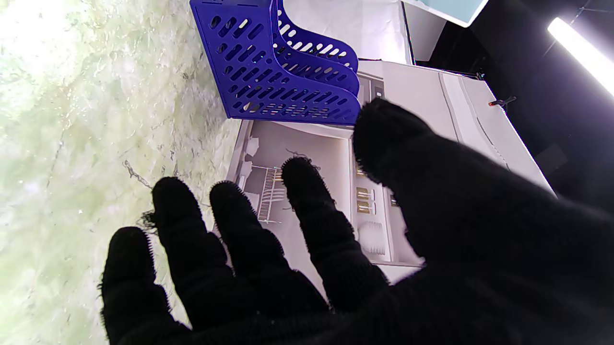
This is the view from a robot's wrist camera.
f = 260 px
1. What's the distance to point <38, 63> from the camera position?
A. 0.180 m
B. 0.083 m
A
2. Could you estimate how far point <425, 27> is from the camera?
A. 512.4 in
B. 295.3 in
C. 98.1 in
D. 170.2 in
D
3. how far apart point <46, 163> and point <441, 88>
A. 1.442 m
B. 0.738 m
A
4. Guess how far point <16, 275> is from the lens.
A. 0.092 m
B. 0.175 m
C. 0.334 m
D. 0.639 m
B
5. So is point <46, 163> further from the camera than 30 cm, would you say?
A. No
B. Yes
A
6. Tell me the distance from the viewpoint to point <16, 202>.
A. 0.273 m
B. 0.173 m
B
